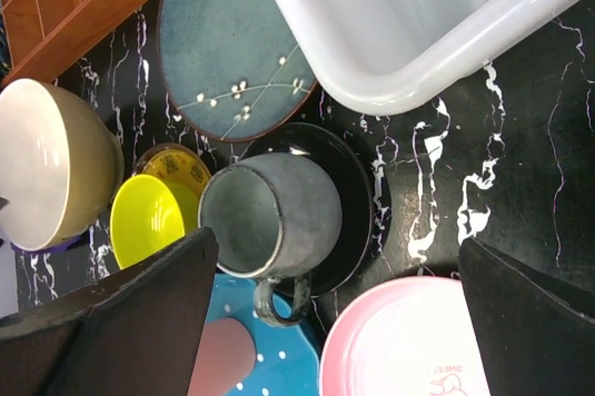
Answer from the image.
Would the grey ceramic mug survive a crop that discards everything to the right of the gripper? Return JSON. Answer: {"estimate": "yes"}
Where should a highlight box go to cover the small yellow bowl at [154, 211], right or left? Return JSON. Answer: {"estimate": "left"}
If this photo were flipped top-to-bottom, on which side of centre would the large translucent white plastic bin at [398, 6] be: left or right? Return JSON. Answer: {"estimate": "right"}
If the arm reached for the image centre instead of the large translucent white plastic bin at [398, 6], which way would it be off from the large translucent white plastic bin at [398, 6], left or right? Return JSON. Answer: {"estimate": "left"}
